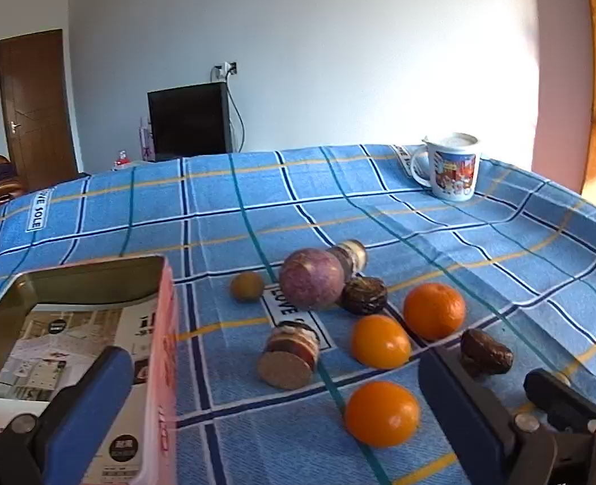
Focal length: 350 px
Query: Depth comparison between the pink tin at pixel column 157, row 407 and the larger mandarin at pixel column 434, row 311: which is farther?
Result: larger mandarin
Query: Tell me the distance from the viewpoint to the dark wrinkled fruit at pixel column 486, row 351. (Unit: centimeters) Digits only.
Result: 18.9
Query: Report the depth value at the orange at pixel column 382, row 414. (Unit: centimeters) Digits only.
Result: 15.4
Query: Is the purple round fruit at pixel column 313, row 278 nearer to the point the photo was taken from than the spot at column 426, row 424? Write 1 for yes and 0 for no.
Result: 0
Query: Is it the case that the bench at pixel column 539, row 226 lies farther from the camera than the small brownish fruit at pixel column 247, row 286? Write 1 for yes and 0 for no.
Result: 1
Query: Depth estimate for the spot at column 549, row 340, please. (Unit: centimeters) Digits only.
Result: 21.5
